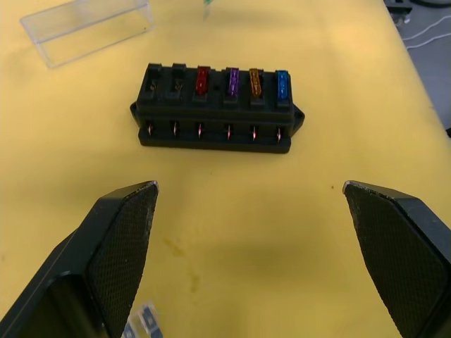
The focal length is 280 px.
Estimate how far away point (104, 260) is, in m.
0.061
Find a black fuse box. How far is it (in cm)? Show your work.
Location: (201, 107)
Endpoints: (133, 103), (302, 112)
Size in the image = sqrt((302 - 133)**2 + (112 - 103)**2) = 169 px
Physical size ~ 10.3 cm
Depth = focal length * physical size / size in the image = 280 * 10.3 / 169 = 17.1 cm
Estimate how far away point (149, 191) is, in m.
0.095
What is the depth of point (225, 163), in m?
0.173
